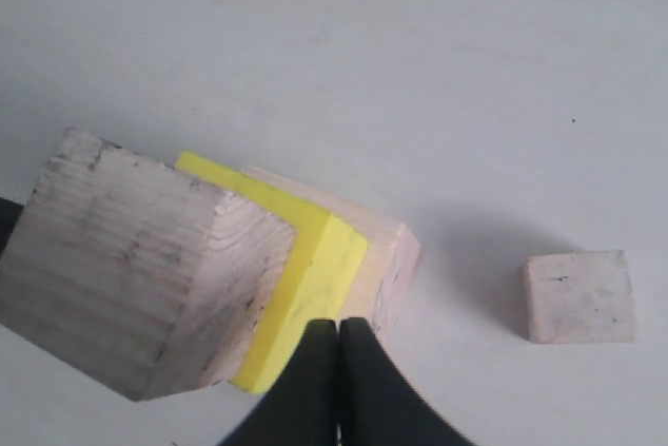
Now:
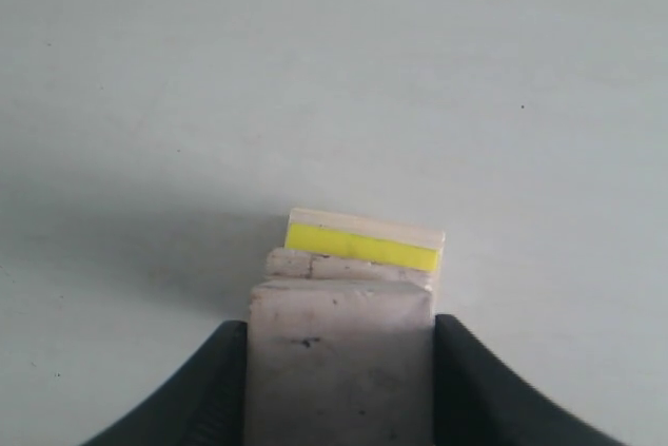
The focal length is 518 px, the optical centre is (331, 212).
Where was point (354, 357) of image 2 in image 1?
moved
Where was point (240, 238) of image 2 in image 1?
hidden
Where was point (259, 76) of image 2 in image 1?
[291, 44]
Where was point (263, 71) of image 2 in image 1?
[297, 40]
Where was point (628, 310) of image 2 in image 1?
[663, 403]
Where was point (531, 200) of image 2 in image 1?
[562, 234]
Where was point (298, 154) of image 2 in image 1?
[309, 131]
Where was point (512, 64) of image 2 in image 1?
[575, 69]
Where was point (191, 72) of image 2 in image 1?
[228, 32]
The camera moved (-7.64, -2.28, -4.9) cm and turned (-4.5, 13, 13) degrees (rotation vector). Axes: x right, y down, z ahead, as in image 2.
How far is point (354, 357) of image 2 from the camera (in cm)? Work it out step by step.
In image 1: it moved, so can't triangulate
Depth ≈ 10.3 cm
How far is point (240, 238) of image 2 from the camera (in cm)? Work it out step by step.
In image 1: hidden, so can't triangulate
Depth ≈ 35.2 cm
